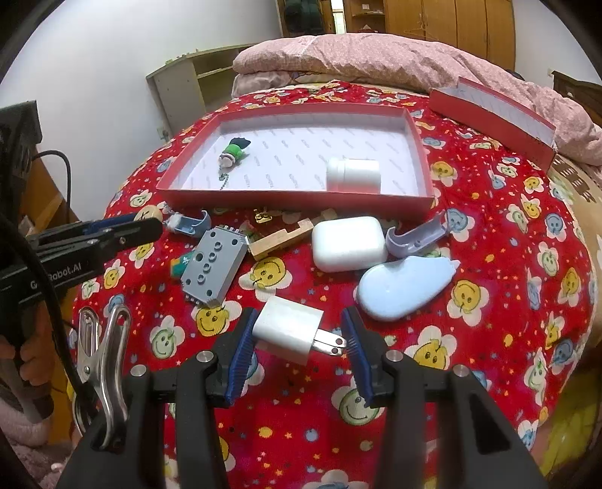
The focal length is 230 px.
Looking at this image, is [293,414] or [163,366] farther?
[163,366]

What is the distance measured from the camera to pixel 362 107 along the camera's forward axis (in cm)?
25.4

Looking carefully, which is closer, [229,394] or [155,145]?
[229,394]

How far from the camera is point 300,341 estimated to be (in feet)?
0.317

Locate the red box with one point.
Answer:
(294, 198)

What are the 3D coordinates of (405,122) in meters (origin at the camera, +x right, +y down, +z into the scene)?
(0.136, -0.171, 0.247)

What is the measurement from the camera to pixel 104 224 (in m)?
0.136

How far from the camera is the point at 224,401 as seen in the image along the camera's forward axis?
6.0 centimetres

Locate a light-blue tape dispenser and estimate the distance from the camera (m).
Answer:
(403, 286), 0.145 m

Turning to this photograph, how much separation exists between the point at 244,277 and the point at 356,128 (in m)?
0.239

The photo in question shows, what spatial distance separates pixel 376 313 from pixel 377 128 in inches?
9.75

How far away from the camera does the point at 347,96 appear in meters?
0.430

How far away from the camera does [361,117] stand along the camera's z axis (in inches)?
10.39

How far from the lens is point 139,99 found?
93.3cm

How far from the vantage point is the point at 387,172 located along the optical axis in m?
0.217

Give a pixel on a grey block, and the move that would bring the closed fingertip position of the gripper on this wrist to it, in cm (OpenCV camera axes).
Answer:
(215, 265), offset (-6.9, -2.6, 4.4)

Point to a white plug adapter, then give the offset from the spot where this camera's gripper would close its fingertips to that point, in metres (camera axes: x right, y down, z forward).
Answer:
(288, 329), offset (-0.007, -0.002, -0.030)

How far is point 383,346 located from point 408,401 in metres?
0.031

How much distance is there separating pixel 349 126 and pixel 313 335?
280 millimetres

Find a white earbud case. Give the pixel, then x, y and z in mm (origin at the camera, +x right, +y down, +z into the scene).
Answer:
(348, 243), at (34, -7, 161)

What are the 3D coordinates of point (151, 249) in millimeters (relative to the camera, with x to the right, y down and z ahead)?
(-166, -4, 218)

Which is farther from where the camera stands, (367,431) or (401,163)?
(401,163)
